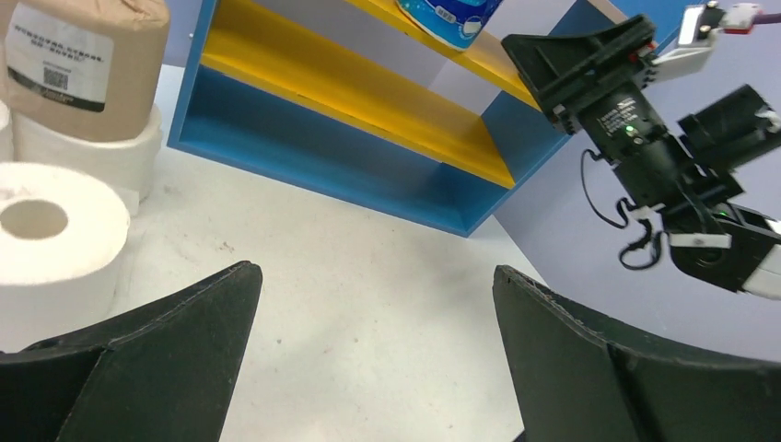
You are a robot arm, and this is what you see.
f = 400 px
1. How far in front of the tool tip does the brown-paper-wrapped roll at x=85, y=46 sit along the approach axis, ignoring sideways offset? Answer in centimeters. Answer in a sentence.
The gripper's remaining advance to be level with the brown-paper-wrapped roll at x=85, y=46 is 19.3 cm.
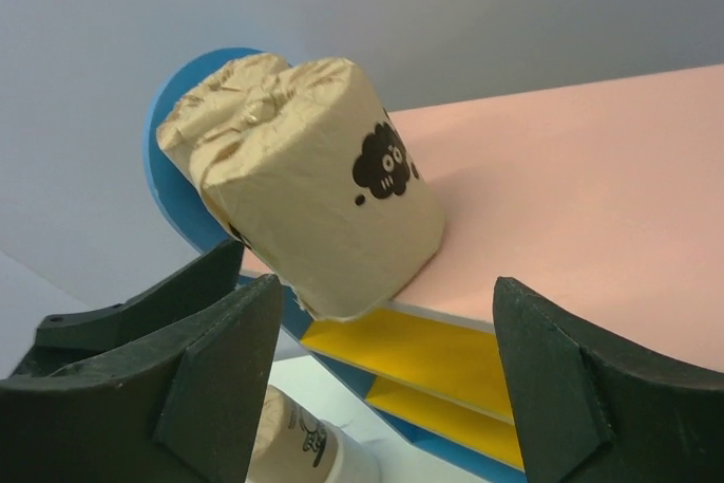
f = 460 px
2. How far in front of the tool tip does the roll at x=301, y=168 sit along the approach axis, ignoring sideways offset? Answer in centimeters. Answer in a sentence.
The gripper's remaining advance to be level with the roll at x=301, y=168 is 7.5 cm.
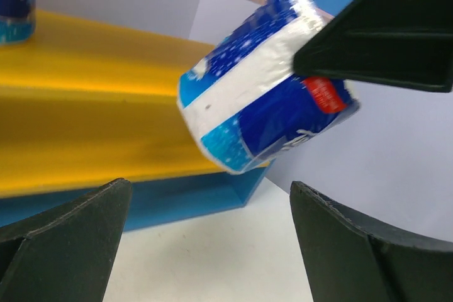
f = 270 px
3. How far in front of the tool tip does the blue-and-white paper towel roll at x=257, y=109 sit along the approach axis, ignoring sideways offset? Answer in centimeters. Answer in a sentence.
The gripper's remaining advance to be level with the blue-and-white paper towel roll at x=257, y=109 is 5.9 cm.
